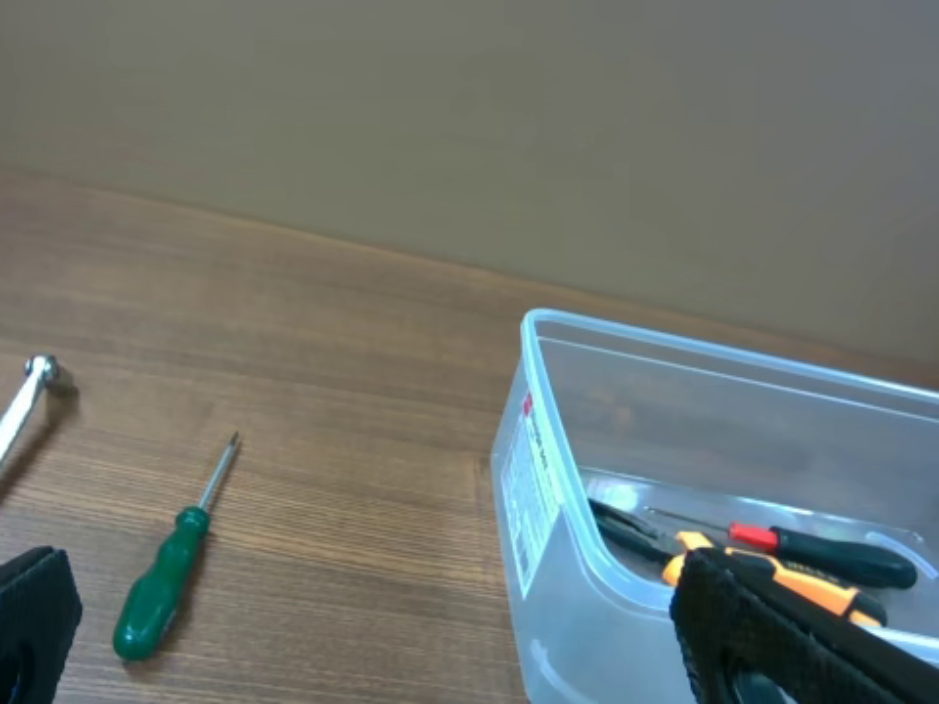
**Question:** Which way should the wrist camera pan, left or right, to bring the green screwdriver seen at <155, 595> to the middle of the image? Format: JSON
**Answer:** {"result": "left"}

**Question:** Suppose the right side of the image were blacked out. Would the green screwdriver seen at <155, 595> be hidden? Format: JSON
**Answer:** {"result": "no"}

